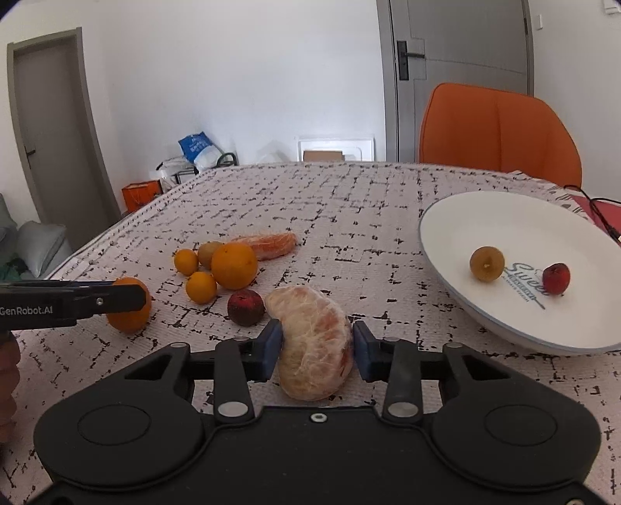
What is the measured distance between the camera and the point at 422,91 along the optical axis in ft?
4.339

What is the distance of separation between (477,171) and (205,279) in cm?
42.6

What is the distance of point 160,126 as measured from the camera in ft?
6.051

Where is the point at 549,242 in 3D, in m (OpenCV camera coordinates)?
(0.219, -0.013, 0.210)

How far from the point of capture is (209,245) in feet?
0.812

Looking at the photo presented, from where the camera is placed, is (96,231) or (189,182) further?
(96,231)

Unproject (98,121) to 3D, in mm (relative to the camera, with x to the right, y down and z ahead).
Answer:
(-1978, -1222, 1824)

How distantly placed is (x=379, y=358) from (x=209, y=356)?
0.057 meters

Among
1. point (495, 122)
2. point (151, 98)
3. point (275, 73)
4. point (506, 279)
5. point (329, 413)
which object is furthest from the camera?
point (151, 98)

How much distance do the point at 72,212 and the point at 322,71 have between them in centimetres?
229.8

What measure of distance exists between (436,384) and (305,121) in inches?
68.29

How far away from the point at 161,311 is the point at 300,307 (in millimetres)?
142

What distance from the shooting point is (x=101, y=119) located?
1.829 m

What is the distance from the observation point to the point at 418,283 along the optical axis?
0.208 metres

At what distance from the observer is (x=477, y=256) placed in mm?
188

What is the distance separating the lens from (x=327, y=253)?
0.839ft

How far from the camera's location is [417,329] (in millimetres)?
172

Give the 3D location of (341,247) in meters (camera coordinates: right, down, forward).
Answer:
(0.020, -0.008, 0.260)

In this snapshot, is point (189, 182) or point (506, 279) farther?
point (189, 182)

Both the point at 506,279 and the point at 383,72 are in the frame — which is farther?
the point at 383,72

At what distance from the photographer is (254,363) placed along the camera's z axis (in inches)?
3.54

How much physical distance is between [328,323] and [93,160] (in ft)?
9.368

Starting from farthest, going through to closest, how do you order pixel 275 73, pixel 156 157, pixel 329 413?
pixel 156 157 → pixel 275 73 → pixel 329 413
